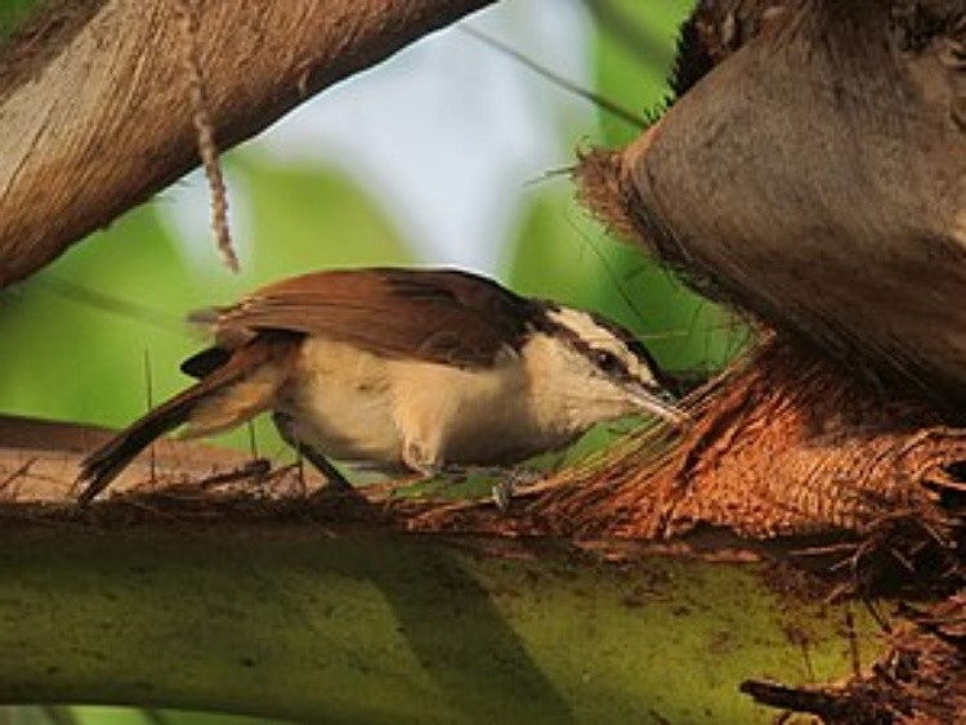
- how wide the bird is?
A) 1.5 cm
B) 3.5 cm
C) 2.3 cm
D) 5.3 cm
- D
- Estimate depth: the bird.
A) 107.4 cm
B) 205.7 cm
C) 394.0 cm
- A
